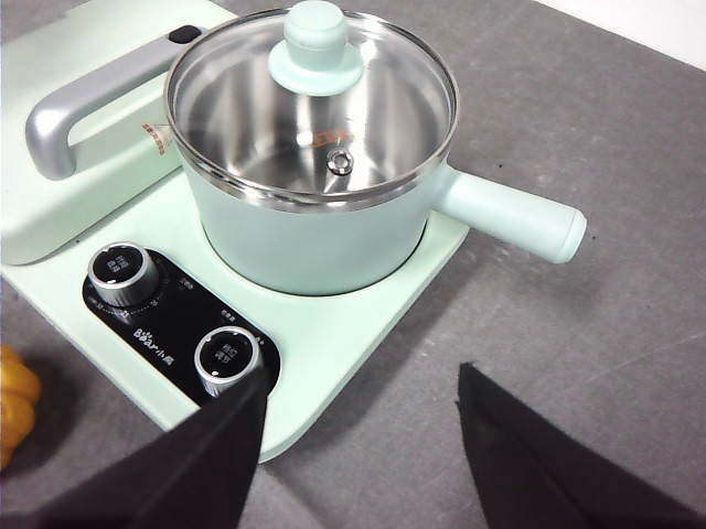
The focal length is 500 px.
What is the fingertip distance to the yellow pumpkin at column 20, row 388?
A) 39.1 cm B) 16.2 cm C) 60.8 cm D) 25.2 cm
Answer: D) 25.2 cm
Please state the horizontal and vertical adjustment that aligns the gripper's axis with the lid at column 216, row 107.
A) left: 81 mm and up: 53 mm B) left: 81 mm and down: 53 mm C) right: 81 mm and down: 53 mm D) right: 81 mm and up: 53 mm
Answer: A) left: 81 mm and up: 53 mm
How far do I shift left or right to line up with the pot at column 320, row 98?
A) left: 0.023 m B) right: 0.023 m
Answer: A) left: 0.023 m
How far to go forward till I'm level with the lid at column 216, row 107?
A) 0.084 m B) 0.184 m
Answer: B) 0.184 m
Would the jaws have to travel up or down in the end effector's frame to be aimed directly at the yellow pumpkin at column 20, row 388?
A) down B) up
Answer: A) down
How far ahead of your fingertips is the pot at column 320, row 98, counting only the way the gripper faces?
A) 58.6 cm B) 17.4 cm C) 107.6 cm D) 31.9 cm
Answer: B) 17.4 cm
